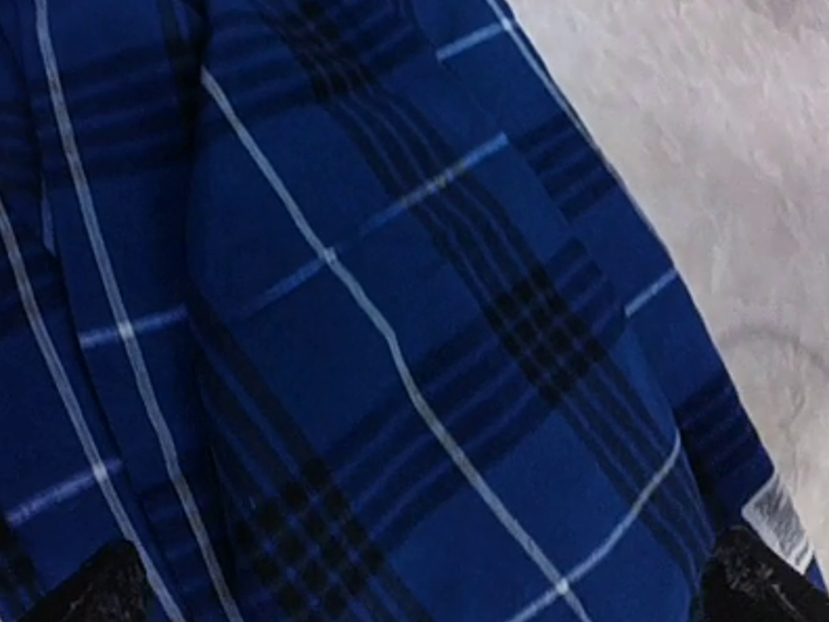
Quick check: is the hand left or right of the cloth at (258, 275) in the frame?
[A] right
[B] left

[A]

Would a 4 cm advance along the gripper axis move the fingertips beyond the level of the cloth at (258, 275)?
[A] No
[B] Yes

[A]

